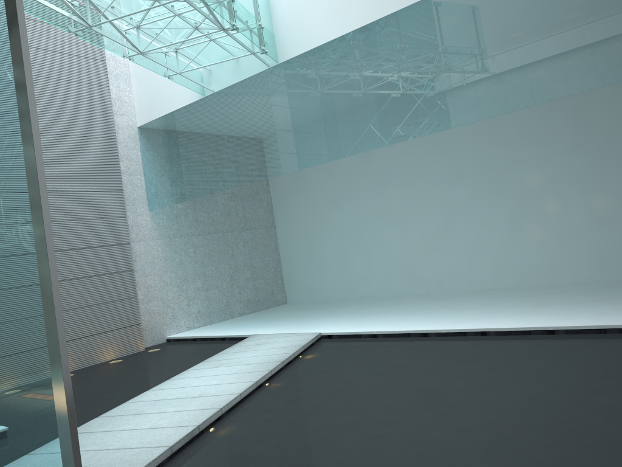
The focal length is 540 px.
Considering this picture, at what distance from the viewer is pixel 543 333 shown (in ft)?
12.7

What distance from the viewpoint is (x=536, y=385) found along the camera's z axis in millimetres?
2784

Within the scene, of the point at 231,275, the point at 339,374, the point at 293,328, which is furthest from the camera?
the point at 231,275

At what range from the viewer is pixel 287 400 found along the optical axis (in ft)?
10.6

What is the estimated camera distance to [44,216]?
6.59ft

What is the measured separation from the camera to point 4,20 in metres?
2.13

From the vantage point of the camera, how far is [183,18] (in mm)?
4567

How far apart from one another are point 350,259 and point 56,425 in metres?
5.84

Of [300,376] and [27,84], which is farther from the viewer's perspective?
[300,376]

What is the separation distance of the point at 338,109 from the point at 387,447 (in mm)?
3268

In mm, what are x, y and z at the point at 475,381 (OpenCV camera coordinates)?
(919, 932, 3011)

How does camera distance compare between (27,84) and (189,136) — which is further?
(189,136)

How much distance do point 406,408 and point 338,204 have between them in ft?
16.9

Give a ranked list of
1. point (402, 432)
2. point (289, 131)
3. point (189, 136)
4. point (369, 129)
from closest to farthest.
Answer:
point (402, 432) → point (369, 129) → point (289, 131) → point (189, 136)

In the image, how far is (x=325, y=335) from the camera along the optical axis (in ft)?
16.7

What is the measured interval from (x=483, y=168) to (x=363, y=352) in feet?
10.4

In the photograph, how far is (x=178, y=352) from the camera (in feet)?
18.5

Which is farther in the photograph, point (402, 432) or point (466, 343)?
point (466, 343)

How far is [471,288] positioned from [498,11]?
3.59m

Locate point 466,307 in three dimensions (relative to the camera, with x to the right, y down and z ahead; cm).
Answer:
(153, 91, 531)

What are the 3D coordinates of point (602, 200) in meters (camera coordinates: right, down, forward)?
(3.06, -0.15, 5.65)

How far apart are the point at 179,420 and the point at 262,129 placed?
3240mm

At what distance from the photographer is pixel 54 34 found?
593cm
